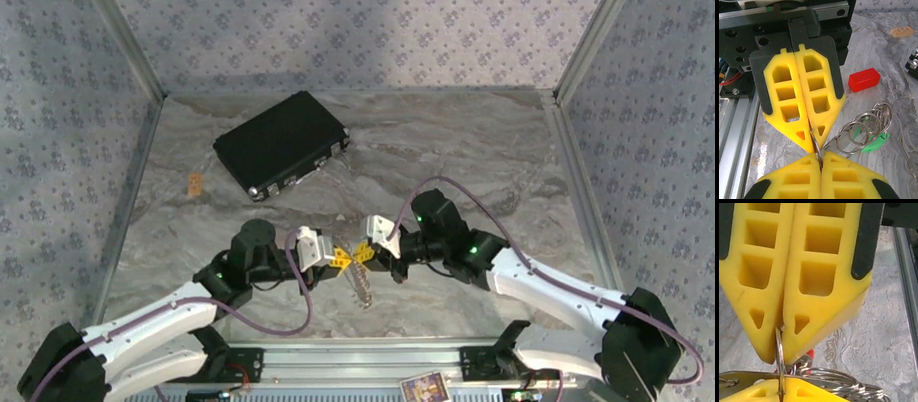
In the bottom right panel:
Guess how far the surface at column 720, row 354 is from the lens. Use m. Roughly is fine.
Answer:
0.30 metres.
Guess how far the surface at column 876, row 301 is from the lens. Use m. Roughly is fine.
Answer:
0.37 metres.
Guess how far the surface at column 871, row 322 is from the lens. Use m. Roughly is fine.
Answer:
0.34 metres.
